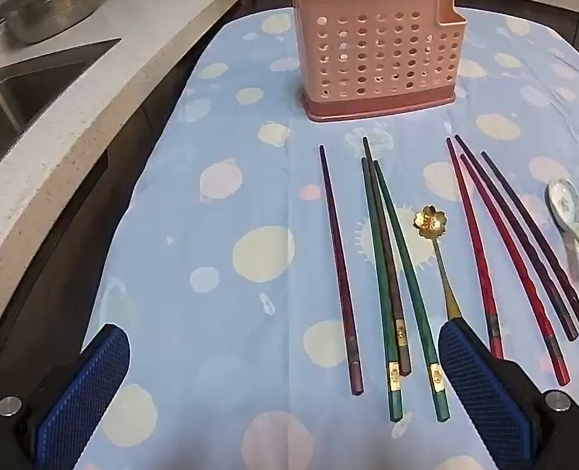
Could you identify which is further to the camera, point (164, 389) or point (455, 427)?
point (164, 389)

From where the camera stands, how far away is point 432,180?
1.084 ft

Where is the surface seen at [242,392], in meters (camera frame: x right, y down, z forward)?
(-0.030, 0.105, 0.235)

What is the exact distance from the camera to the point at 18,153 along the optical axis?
0.336 metres

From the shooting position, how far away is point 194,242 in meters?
0.315

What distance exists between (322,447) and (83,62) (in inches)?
23.77

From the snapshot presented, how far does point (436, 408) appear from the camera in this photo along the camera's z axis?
0.697 feet

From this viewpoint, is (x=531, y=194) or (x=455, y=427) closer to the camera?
(x=455, y=427)

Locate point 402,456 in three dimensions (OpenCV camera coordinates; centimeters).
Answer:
(7.0, 13.7, 19.7)

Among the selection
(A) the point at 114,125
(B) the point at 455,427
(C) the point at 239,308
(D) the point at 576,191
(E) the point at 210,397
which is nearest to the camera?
(B) the point at 455,427

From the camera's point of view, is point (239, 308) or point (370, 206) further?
point (370, 206)

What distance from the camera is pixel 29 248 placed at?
11.30 inches

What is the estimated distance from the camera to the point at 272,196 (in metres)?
0.338

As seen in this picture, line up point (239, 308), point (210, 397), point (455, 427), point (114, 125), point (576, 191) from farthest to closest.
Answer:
point (114, 125)
point (576, 191)
point (239, 308)
point (210, 397)
point (455, 427)

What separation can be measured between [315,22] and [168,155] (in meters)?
0.206

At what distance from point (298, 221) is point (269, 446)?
181mm

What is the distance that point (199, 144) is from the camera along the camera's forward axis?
1.283 ft

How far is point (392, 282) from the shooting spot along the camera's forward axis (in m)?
0.271

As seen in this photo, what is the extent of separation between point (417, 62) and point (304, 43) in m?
0.121

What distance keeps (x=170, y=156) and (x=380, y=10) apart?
0.261m

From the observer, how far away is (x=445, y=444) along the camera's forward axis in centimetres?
19.7

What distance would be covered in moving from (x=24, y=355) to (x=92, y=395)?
11.31 inches

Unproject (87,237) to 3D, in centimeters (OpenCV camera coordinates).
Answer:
(-21.8, 0.5, 36.8)
